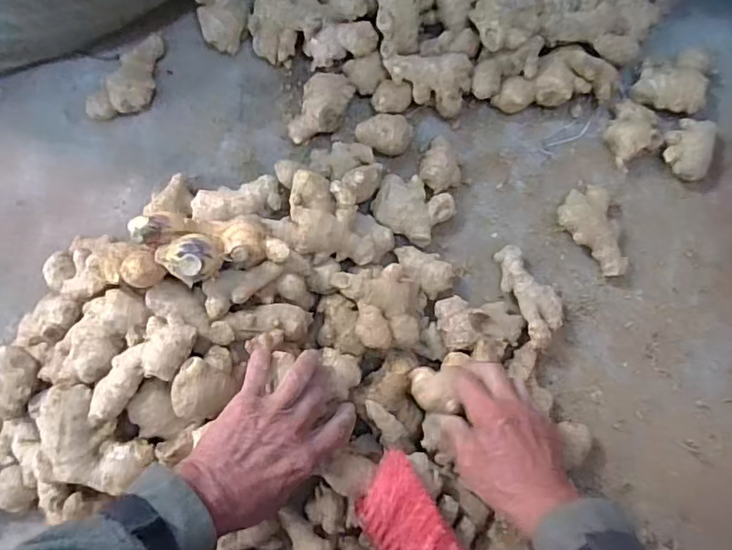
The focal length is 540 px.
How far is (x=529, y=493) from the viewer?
402 mm

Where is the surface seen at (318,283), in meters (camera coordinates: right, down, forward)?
(-0.050, 0.009, 0.566)

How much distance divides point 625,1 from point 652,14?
3.6 cm

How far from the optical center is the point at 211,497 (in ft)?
1.269

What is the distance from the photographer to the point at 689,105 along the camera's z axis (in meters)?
0.637

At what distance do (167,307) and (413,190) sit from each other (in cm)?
28.7

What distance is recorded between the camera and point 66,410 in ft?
1.614

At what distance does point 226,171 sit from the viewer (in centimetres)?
65.4

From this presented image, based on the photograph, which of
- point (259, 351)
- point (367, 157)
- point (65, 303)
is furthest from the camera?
point (367, 157)

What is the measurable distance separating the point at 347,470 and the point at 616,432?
1.016 feet

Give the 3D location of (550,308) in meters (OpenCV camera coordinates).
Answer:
(0.201, 0.037, 0.587)

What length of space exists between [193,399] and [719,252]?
60.2 centimetres

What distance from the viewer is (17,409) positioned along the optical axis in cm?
54.7

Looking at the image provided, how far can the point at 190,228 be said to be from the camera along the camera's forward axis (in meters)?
0.517

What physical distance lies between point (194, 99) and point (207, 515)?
1.644 ft

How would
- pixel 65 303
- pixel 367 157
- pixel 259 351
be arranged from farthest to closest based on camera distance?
pixel 367 157
pixel 65 303
pixel 259 351

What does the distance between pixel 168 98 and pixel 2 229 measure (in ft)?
0.822

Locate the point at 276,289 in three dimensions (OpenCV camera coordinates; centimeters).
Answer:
(-8.9, 1.4, 53.5)

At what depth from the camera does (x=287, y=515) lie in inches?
22.22

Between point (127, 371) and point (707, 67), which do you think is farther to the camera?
point (707, 67)

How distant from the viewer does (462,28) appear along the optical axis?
0.637 m

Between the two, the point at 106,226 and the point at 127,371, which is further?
the point at 106,226
